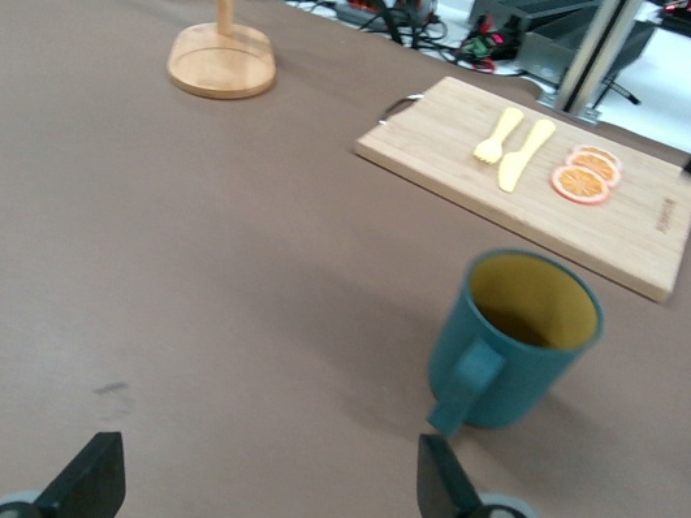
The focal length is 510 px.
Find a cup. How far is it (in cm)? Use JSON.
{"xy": [525, 318], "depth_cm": 34.9}
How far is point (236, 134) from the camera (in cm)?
56.6
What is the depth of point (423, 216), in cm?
49.8
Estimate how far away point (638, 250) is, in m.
0.47
